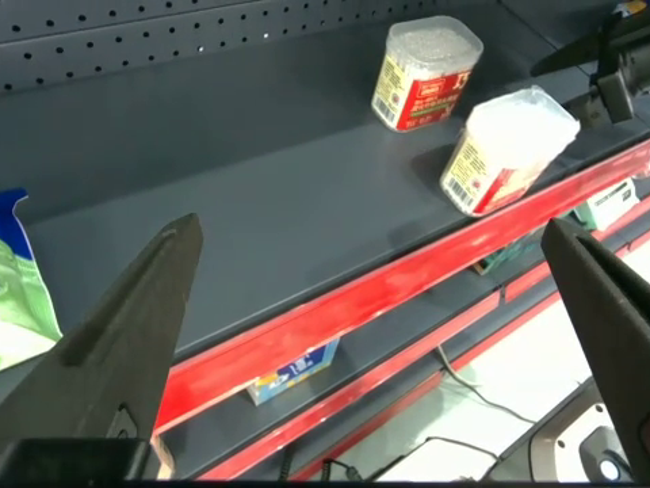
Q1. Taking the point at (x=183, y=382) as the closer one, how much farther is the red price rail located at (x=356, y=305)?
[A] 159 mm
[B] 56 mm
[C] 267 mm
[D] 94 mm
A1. B

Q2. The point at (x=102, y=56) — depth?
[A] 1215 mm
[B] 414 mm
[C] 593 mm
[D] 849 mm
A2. B

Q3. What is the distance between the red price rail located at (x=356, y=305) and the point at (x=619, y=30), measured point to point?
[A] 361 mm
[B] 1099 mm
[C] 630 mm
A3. A

